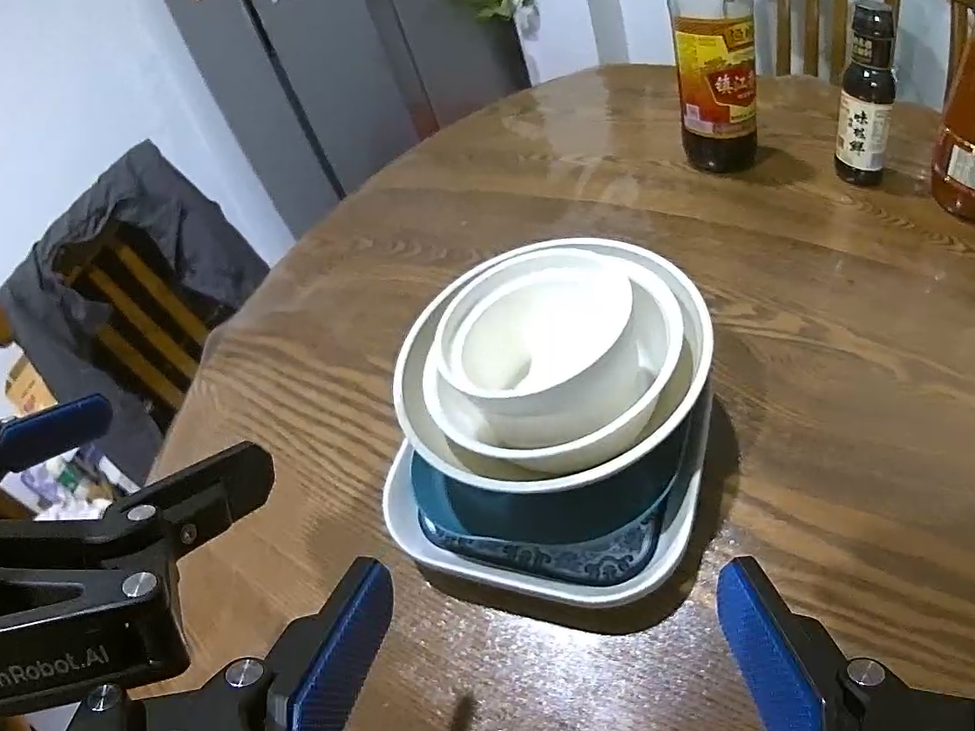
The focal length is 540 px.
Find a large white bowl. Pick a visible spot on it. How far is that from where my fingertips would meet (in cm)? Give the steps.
Where the fingertips would meet: pixel (561, 569), depth ≈ 12.9 cm
Large white bowl: pixel (447, 456), depth ≈ 21.4 cm
Ahead = object depth - fingertip depth = 21.4 - 12.9 = 8.5 cm
Right of the fingertips ≈ -4.5 cm
Down from the fingertips ≈ -2.2 cm
Distance = √(ahead² + right² + down²) = √(8.5² + (-4.5)² + (-2.2)²) = 9.9 cm
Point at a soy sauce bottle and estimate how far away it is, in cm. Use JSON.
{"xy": [868, 83], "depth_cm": 29.0}
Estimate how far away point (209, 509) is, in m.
0.108
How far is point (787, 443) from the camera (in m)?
0.257
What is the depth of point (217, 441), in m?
0.343
